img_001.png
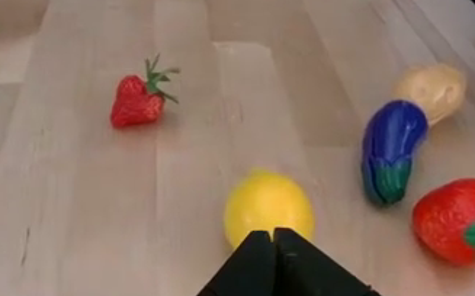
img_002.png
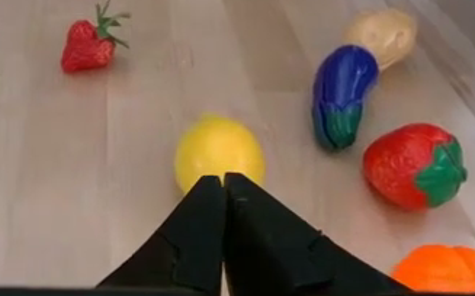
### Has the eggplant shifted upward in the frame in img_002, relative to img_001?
yes

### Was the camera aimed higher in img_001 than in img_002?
yes

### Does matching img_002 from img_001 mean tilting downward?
yes

